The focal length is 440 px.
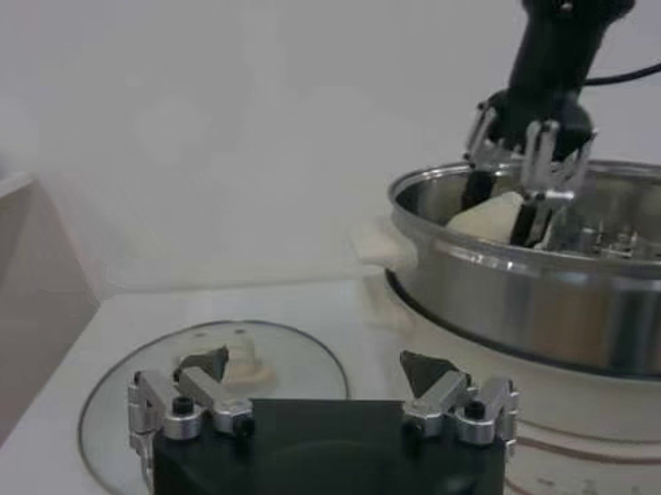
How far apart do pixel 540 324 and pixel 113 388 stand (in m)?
0.44

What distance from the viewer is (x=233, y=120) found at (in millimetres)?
621

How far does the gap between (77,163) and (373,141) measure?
0.44 m

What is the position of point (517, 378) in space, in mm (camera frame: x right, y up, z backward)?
(126, -89, -307)

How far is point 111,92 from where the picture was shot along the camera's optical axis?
1.938 feet

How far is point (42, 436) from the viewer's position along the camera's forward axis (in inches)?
16.57

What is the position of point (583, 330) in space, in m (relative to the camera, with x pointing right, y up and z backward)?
(0.152, -0.050, -0.276)

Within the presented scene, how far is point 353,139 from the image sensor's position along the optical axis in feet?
2.12

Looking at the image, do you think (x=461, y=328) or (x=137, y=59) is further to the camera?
(x=137, y=59)

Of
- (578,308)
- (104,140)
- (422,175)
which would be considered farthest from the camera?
(104,140)

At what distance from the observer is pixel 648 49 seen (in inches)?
24.95

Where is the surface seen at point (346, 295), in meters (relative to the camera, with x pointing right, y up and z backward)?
(0.023, -0.072, -0.676)

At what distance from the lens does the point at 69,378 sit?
501 millimetres

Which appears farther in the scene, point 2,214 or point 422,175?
point 2,214

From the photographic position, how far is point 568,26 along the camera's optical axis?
0.29 metres

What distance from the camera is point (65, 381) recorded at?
49.6 centimetres

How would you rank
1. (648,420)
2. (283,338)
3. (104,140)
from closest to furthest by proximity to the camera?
(648,420) < (283,338) < (104,140)

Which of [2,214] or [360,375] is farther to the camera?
[2,214]

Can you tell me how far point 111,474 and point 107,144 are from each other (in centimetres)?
44.4

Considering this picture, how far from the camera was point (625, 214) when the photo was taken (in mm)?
465

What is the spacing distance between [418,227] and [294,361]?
27.2cm

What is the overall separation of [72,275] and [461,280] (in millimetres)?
640

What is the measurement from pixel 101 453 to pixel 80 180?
410 millimetres
